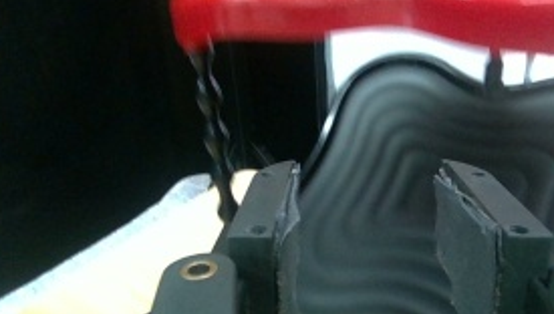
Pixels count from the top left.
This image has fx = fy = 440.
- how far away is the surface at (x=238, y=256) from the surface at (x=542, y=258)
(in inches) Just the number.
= 2.0
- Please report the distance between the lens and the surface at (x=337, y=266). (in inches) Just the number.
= 12.9
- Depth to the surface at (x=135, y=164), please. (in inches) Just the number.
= 29.4
